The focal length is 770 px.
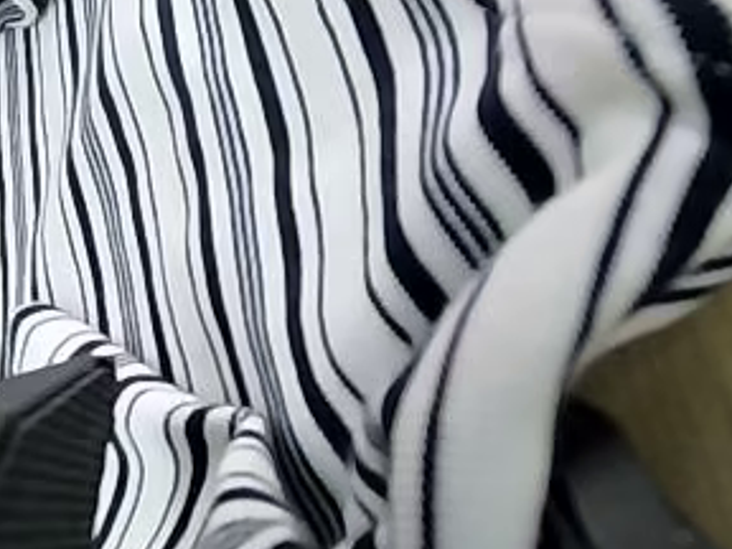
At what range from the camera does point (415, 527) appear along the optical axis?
6.6cm

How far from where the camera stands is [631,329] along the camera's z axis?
0.233 feet

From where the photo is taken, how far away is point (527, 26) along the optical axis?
82 mm

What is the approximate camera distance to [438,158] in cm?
9.9

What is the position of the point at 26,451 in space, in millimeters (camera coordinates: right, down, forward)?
(-33, 17, 70)

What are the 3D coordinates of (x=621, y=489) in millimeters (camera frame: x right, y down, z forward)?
(21, 18, 67)

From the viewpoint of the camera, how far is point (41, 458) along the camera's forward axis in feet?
0.24

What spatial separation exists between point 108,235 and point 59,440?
0.263 feet

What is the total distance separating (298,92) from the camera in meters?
0.12

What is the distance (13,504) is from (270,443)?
5.0cm

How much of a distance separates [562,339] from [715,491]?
1.40 inches

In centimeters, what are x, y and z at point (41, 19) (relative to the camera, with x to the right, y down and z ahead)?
(-9.0, -7.2, 20.6)

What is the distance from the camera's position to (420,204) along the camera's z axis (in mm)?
104

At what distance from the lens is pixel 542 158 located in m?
0.08

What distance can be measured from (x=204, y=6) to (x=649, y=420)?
0.11m

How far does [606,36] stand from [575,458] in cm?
3.9

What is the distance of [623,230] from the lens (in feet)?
0.22

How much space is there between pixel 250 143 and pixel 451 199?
4.8 centimetres
